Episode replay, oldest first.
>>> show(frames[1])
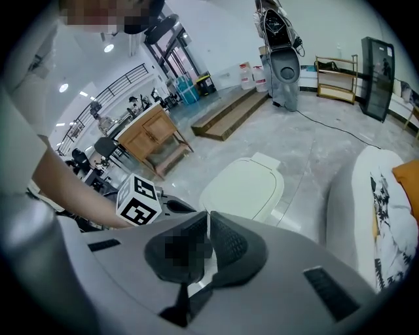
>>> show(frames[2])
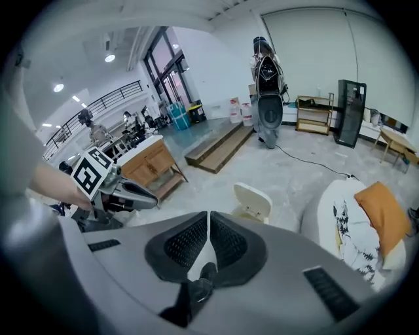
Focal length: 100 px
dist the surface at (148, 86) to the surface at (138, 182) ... 7052 millimetres
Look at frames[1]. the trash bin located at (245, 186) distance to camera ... 308 millimetres
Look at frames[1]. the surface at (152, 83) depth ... 5297 millimetres
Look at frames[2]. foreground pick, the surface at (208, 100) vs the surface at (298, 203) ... the surface at (298, 203)
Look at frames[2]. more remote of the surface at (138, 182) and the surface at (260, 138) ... the surface at (260, 138)
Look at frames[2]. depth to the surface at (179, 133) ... 2935 millimetres
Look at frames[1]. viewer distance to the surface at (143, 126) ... 875 millimetres
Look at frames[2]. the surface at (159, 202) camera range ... 1304 millimetres
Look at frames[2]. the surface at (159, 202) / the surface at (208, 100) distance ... 3141 millimetres
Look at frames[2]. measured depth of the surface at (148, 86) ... 4627 millimetres
